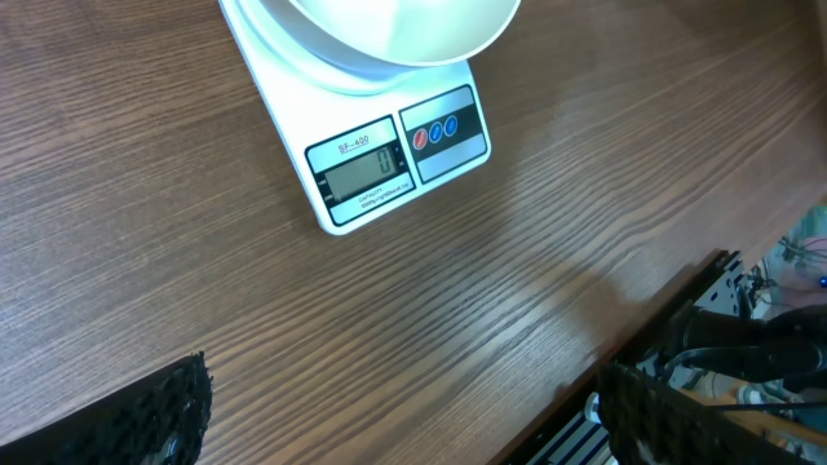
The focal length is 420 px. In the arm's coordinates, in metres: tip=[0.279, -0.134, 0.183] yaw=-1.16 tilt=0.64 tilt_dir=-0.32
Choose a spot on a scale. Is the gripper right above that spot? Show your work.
Scale: pixel (385, 134)
Where the gripper would land: (276, 284)
Error right in the picture: about 0.066 m
Error up in the picture: about 0.101 m
Picture right, in the arm's axes = (cos(yaw), sin(yaw)) = (cos(-1.16), sin(-1.16)) = (0.399, -0.917)
Picture up, in the arm's axes = (-sin(yaw), cos(yaw)) = (0.917, 0.399)
Move = error right * picture right + error up * picture up = 0.066 * (0.399, -0.917) + 0.101 * (0.917, 0.399) = (0.119, -0.020) m
New position = tip + move = (0.279, -0.134) + (0.119, -0.020) = (0.398, -0.154) m
Length of the move = sqrt(0.119^2 + (-0.020)^2) = 0.121 m
Lined up (within 0.02 m)? 0.121 >= 0.02, so no
